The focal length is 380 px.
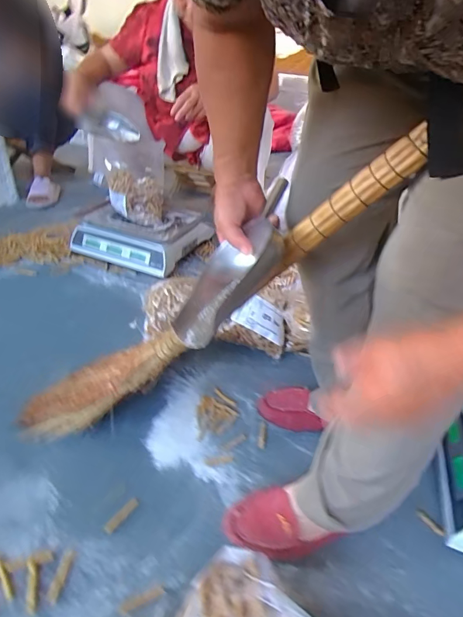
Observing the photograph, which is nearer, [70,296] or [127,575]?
[127,575]

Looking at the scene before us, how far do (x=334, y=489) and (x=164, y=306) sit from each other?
20.76 inches

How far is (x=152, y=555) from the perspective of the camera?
1.803ft

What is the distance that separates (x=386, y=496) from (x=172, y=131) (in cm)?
116.8

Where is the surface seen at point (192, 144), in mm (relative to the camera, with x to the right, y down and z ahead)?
(-140, -576, 1288)

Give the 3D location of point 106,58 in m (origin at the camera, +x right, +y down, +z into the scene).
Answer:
(-0.431, -0.863, 1.233)

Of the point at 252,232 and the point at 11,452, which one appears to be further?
the point at 11,452

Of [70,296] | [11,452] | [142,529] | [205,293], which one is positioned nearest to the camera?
[205,293]

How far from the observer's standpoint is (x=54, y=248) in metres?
1.20

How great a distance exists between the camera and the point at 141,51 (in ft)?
3.87

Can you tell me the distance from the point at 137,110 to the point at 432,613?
1.44m

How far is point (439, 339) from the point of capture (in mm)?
274

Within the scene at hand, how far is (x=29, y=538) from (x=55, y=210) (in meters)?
1.32

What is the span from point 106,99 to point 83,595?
130.0 centimetres

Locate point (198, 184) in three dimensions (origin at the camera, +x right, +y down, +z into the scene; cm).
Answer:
(-15.4, -57.3, 170.5)

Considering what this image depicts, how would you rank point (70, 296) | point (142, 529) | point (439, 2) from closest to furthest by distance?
point (439, 2)
point (142, 529)
point (70, 296)

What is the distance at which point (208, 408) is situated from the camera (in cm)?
74.9

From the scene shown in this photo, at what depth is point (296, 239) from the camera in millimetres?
454

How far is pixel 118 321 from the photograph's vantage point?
3.418 feet

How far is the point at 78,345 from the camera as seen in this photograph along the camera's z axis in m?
0.96

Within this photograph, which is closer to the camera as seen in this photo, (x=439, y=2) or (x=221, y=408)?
(x=439, y=2)

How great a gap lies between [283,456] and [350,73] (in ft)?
1.94

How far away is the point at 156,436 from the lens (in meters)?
0.70
